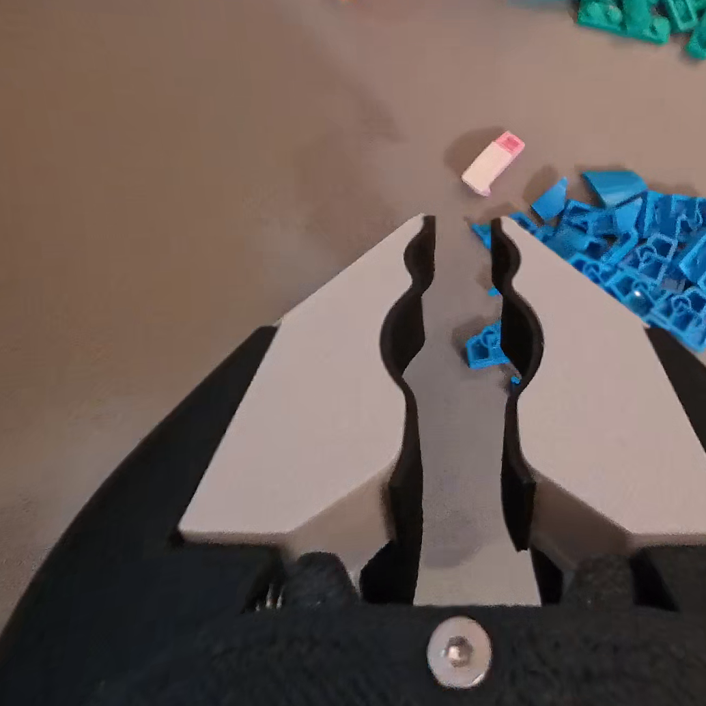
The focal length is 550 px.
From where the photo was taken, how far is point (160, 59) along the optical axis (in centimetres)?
18.4

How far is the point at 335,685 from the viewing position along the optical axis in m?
0.054

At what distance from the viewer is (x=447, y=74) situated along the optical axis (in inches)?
6.77

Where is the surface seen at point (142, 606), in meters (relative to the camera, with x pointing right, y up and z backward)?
(-0.020, -0.025, -0.068)

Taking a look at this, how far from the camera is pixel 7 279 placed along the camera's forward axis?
196 millimetres

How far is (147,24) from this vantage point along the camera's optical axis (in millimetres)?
183

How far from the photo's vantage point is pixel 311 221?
183mm

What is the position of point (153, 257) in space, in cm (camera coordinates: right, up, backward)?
(-6.0, 3.4, -19.0)

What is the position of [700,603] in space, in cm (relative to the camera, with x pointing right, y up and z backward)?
(3.7, -2.6, -5.6)

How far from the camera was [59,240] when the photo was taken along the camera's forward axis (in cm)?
19.3

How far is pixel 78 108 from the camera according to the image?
18.8 cm

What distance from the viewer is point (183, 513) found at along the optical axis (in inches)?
2.98
